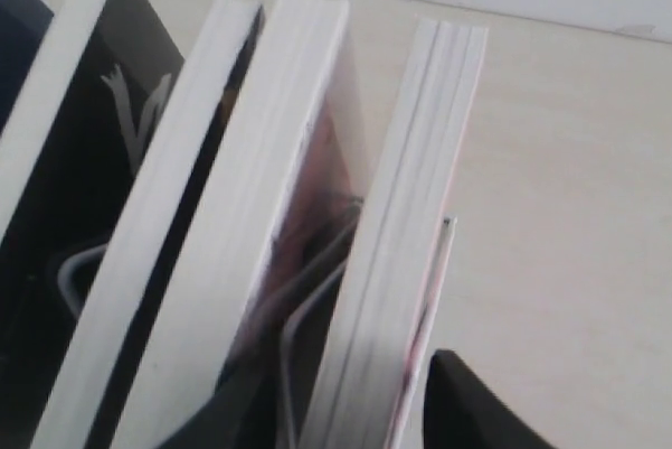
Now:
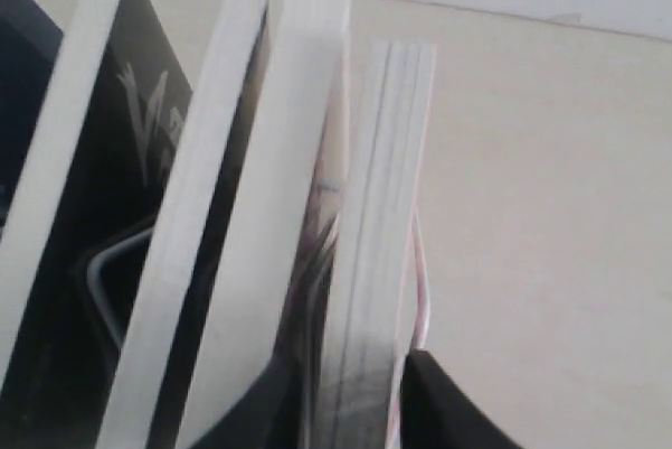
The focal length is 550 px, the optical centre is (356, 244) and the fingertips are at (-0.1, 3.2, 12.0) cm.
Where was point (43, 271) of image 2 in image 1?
[2, 270]
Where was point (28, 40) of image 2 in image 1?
[29, 29]
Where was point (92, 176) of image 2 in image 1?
[63, 180]
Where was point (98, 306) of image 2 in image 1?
[71, 310]
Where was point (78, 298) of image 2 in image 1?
[46, 301]
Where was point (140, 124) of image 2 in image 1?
[132, 130]
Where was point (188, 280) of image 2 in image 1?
[146, 281]
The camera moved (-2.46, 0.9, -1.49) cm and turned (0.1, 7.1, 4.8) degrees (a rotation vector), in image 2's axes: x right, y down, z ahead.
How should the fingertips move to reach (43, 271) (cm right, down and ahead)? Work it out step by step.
Match in image 1: (2, 270)
Lens distortion: small
With the camera's turn undone = (2, 270) rotated by (-0.1, -7.1, -4.8) degrees = (-99, 309)
Parallax in x = -99 - 43 = -142 px
Pixels from centre = -99 - 356 = -455 px
Depth = (focal length * move right - pixels from centre * move ahead) / parallax = (550 * (-2.46) - (-455) * (-1.49)) / (-142) = (-1353 - 677.95) / (-142) = -2030.95 / (-142) = 14.3 cm
Right of the camera = (x - centre x) * depth / focal length = (43 - 356) * 14.3 / 550 = -8.1 cm
Down from the camera = (y - centre y) * depth / focal length = (271 - 244) * 14.3 / 550 = 0.7 cm
From the fingertips = (right, down, depth) - fingertips = (-8.1, 0.7, 14.3) - (-0.1, 3.2, 12.0) = (-8.0, -2.5, 2.3) cm
Would the fingertips close on that exact spot? no
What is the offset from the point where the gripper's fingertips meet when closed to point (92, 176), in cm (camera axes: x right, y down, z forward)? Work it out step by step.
Match in image 1: (63, 180)
Lens distortion: small
With the camera's turn undone = (63, 180) rotated by (-0.1, -7.1, -4.8) degrees = (-36, 206)
Parallax in x = -36 - 92 = -128 px
Pixels from centre = -36 - 356 = -392 px
Depth = (focal length * move right - pixels from centre * move ahead) / parallax = (550 * (-2.46) - (-392) * (-1.49)) / (-128) = (-1353 - 584.08) / (-128) = -1937.08 / (-128) = 15.1 cm
Right of the camera = (x - centre x) * depth / focal length = (92 - 356) * 15.1 / 550 = -7.2 cm
Down from the camera = (y - centre y) * depth / focal length = (176 - 244) * 15.1 / 550 = -1.9 cm
From the fingertips = (right, down, depth) - fingertips = (-7.2, -1.9, 15.1) - (-0.1, 3.2, 12.0) = (-7.1, -5.1, 3.1) cm
Would the fingertips close on that exact spot? no
